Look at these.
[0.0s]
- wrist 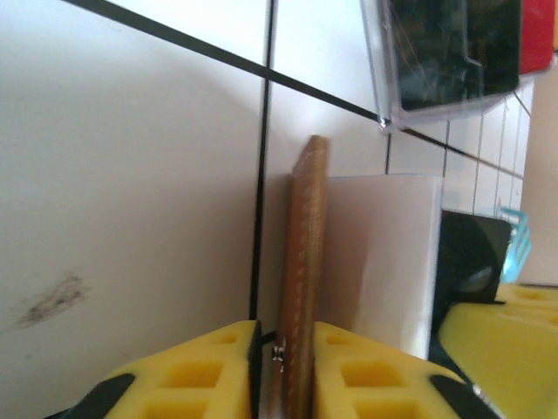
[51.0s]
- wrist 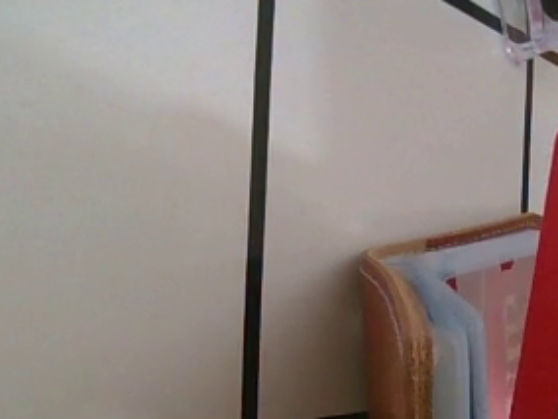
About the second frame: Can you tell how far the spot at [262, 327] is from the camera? Roughly 5.7in.
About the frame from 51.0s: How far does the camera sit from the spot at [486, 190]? Roughly 7.9in.
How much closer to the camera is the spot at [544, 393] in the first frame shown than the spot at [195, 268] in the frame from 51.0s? 1.8in.
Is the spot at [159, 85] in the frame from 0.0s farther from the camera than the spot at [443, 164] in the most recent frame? Nope.
